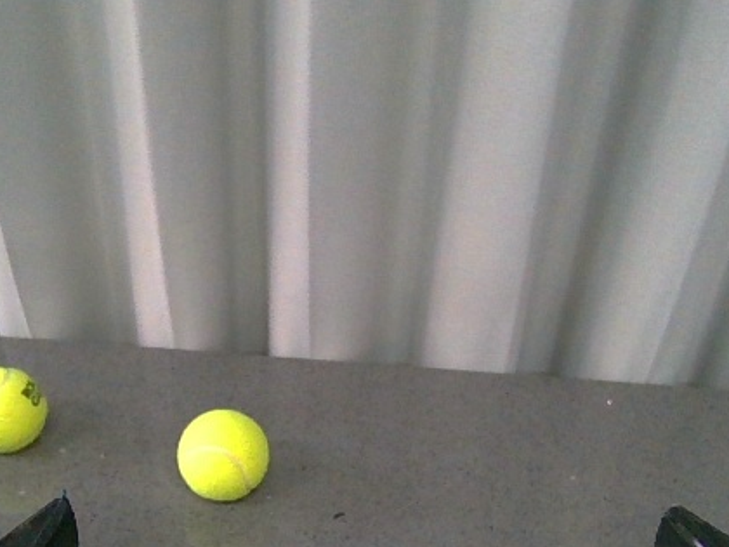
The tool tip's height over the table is 28 centimeters.
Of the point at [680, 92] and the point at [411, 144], the point at [411, 144] is lower.
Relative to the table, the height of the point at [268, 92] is 26 centimeters.
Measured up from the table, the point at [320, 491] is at 0 centimeters.
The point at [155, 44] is 29 centimeters above the table.
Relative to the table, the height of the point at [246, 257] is 10 centimeters.
